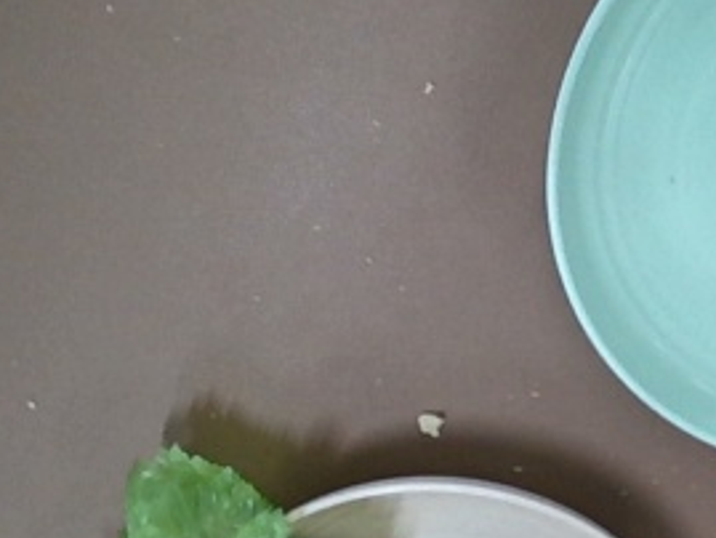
From the lens, the surface at (302,3) is about 33 cm away.
The z-distance from the camera to the surface at (501,384) is 36 cm.
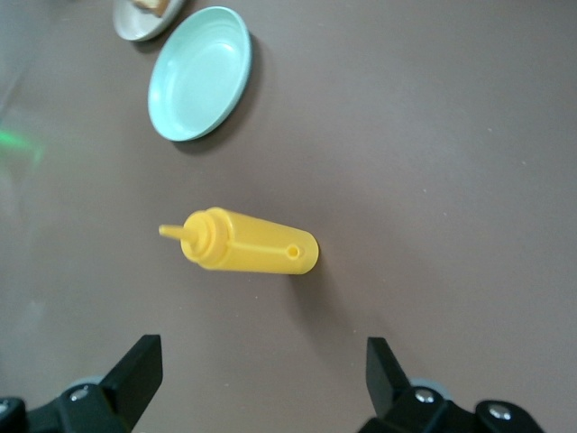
From the lens, the surface at (382,136) is about 35 cm away.
The z-distance from the camera to the surface at (32,279) is 70 cm.
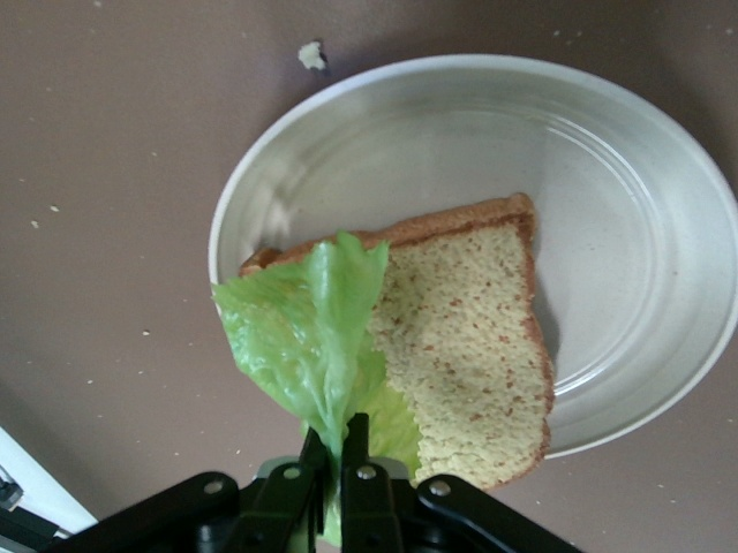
From the lens, the surface at (44,445) is about 39 cm away.
The z-distance from the camera to the surface at (550,186) is 16 cm.
